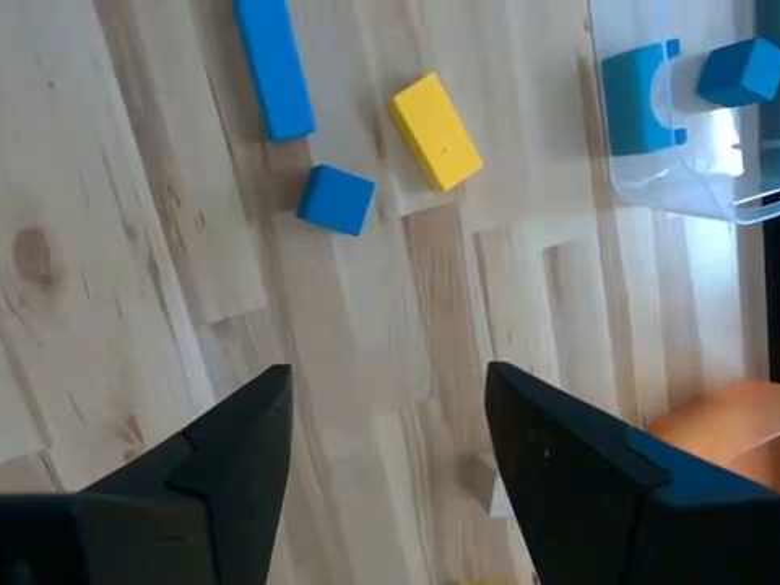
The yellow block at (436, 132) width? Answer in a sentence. From the image, the width of the yellow block at (436, 132) is estimated at 0.033 m.
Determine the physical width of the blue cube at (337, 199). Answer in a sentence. The span of the blue cube at (337, 199) from edge to edge is 0.036 m.
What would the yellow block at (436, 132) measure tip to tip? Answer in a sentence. A ruler laid along the yellow block at (436, 132) would read about 0.061 m.
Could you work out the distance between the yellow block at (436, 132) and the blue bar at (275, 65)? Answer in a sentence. In the real scene, the yellow block at (436, 132) and the blue bar at (275, 65) are separated by 0.095 m, point to point.
